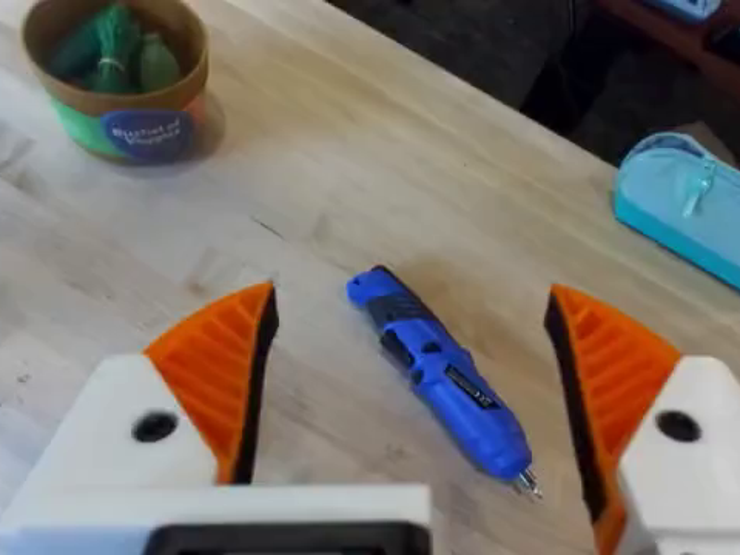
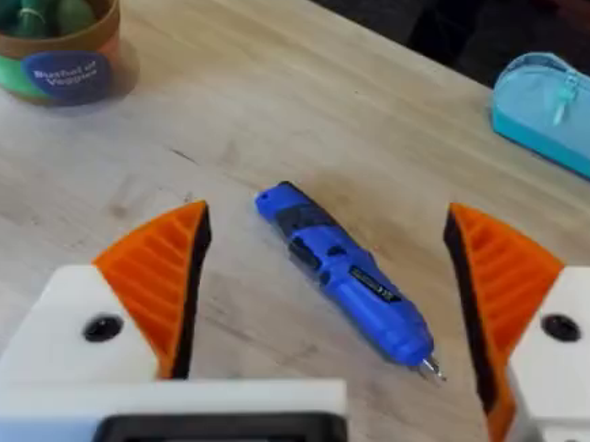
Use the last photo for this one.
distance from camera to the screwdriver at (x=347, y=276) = 43.1 cm
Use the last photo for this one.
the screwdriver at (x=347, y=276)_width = 5.0 cm
